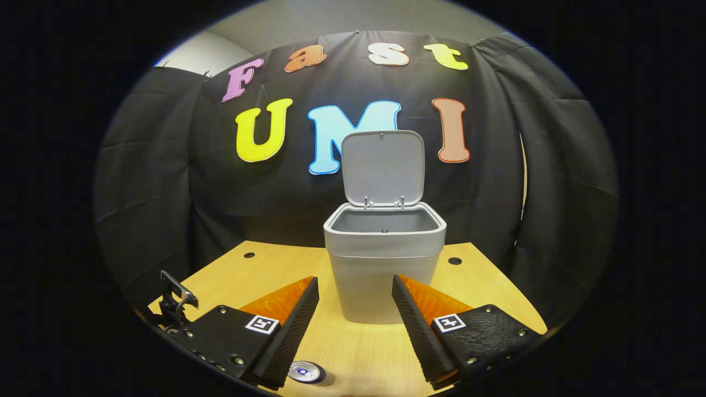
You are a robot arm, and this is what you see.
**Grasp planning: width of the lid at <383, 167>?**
7.5in

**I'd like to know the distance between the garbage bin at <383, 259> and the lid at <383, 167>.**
9.0in

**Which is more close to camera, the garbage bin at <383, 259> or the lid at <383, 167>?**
the garbage bin

